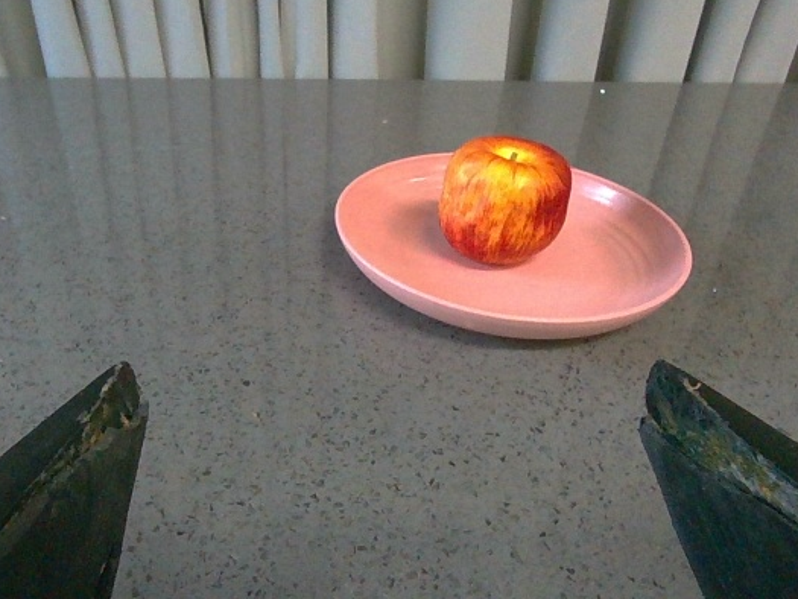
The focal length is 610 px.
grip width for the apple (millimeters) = 66
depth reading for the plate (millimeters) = 346
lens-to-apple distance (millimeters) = 307
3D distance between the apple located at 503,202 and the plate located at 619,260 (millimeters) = 92
